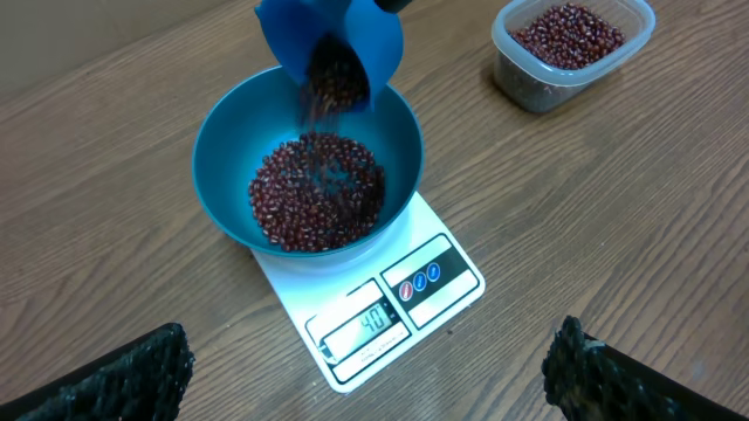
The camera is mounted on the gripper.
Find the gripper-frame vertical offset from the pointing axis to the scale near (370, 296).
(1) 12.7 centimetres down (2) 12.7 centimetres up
1
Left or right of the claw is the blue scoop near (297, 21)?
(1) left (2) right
1
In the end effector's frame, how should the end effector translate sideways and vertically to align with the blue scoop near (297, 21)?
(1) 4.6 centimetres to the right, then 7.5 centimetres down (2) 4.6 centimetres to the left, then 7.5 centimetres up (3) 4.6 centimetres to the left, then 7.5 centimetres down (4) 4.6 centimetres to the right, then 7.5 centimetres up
2
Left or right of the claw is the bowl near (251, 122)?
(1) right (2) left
2
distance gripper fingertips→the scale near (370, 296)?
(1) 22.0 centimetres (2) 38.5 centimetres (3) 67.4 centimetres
1
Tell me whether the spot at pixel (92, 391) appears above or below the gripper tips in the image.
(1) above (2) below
2
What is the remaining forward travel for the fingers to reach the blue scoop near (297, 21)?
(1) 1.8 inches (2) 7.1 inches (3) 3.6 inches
2
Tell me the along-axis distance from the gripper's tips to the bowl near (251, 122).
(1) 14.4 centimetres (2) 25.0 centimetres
2
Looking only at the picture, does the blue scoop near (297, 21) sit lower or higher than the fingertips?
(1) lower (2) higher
2
